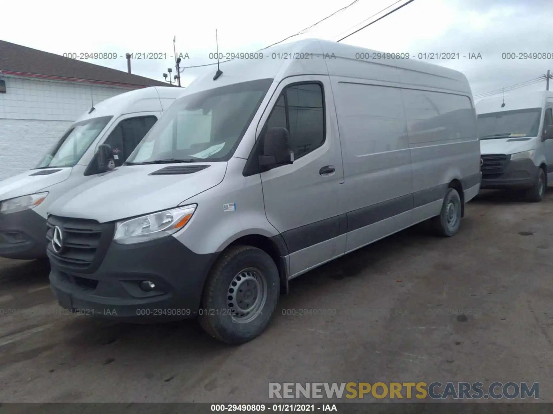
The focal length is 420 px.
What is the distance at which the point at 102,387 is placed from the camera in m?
3.23

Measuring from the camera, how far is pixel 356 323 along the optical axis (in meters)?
4.08

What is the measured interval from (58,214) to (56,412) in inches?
62.6

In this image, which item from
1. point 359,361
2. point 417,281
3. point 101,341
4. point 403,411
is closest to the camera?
point 403,411

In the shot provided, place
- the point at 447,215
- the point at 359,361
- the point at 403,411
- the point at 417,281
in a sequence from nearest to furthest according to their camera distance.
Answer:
the point at 403,411 < the point at 359,361 < the point at 417,281 < the point at 447,215

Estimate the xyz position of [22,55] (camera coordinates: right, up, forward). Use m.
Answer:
(-8.63, 5.14, 14.32)

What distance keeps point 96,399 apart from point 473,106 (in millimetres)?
7526

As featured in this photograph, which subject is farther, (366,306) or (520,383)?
(366,306)

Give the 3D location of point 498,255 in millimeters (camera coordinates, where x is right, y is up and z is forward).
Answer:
(3151, -687, 5973)

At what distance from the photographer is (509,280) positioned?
4984 millimetres

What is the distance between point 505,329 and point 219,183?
2872 mm

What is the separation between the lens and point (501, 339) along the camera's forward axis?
11.9 ft

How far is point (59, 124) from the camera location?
43.4 feet

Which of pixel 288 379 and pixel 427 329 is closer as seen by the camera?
pixel 288 379

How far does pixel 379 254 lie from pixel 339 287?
5.03 ft

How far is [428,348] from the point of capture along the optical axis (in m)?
3.54

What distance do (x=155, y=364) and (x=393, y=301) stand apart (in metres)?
2.51

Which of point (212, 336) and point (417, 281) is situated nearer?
point (212, 336)

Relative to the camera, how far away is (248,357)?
11.6 feet

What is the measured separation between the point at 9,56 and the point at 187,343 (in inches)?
552

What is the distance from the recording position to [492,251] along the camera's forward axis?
6160 millimetres

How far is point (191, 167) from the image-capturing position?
3.68 m

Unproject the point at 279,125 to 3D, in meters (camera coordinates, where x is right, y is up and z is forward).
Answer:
(0.03, 0.79, 4.05)
